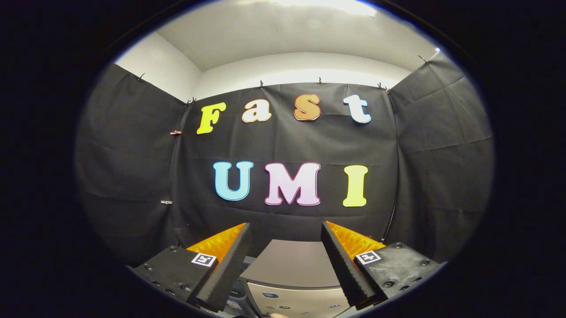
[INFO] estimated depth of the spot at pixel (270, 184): 91.7 cm
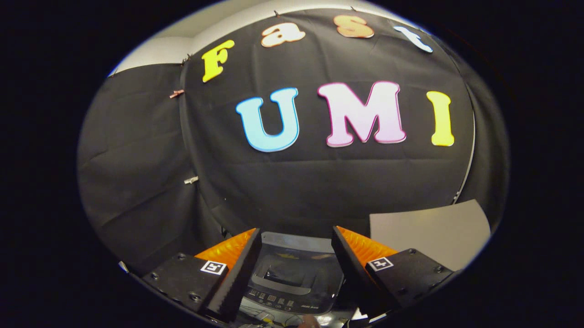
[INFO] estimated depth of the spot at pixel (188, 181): 80.6 cm
